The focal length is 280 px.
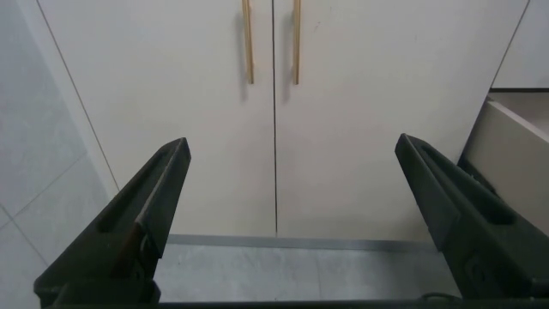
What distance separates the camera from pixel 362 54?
0.506m

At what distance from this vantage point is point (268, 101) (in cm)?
56.6

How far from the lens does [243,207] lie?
74.2cm

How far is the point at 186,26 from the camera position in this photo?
49.1 centimetres

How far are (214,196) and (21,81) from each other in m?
0.443

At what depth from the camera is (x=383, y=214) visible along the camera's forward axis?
73.3cm

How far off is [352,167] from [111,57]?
1.801ft

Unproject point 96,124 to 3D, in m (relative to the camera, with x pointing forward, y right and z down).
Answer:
(0.615, -0.393, -0.072)

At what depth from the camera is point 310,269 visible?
2.704ft

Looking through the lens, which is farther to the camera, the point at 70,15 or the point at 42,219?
the point at 42,219

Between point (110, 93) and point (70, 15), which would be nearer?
point (70, 15)

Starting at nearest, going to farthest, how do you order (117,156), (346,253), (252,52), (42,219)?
(252,52), (42,219), (117,156), (346,253)

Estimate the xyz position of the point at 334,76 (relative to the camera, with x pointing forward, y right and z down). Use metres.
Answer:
(0.531, 0.112, -0.152)

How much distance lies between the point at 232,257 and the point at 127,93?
1.810ft

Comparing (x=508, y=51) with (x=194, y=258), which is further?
(x=194, y=258)

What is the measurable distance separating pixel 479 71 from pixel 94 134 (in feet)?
2.625

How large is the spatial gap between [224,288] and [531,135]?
0.769m

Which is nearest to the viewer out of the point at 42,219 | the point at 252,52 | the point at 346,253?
the point at 252,52

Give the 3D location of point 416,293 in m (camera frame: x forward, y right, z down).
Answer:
(0.764, 0.389, 0.372)

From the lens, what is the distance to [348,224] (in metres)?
0.761

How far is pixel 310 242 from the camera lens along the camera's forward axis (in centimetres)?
85.1

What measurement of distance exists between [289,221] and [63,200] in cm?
52.8

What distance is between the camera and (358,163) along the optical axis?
2.113 feet
